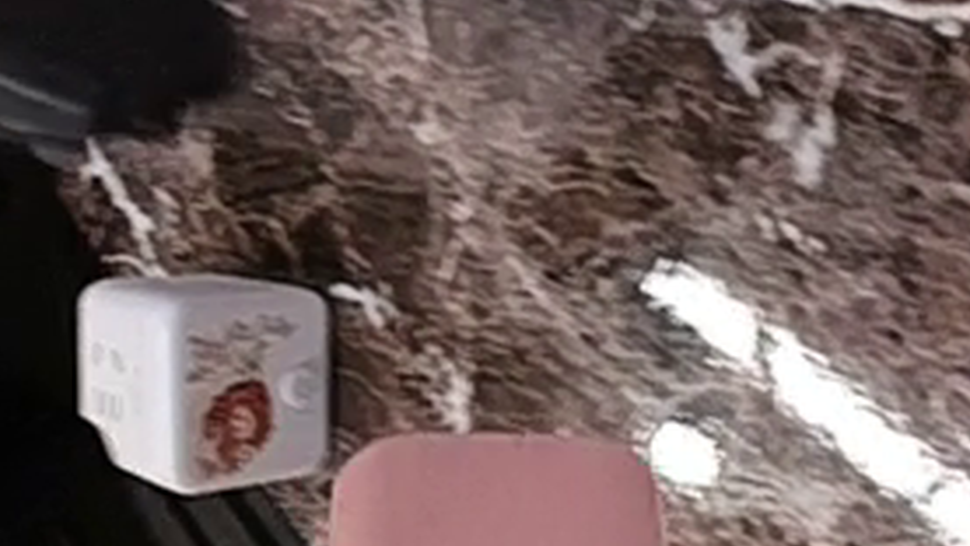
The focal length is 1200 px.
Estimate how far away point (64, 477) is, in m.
0.176
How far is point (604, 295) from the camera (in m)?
0.281
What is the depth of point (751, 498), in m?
0.249
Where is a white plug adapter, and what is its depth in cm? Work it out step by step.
Location: (201, 365)
Edge pixels: (204, 278), (204, 491)
Apparent span = 491 - 278 = 213 px
Physical span ~ 6.0 cm
Distance = focal length * physical span / apparent span = 1200 * 6.0 / 213 = 33.8 cm
